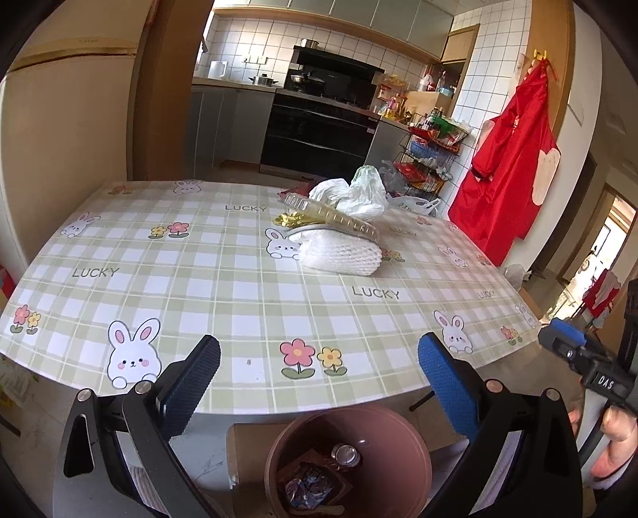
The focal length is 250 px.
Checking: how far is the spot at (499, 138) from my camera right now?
approx. 73.3 centimetres
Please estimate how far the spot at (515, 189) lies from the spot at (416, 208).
approx. 69.8 centimetres
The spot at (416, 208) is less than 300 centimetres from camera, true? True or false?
true
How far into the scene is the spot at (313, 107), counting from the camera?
approx. 173.9 centimetres
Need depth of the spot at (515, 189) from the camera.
approx. 71.1 centimetres
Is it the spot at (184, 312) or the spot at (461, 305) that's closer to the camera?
the spot at (184, 312)
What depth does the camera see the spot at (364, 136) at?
approx. 190.3 centimetres
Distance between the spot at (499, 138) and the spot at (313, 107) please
approx. 150.3 centimetres
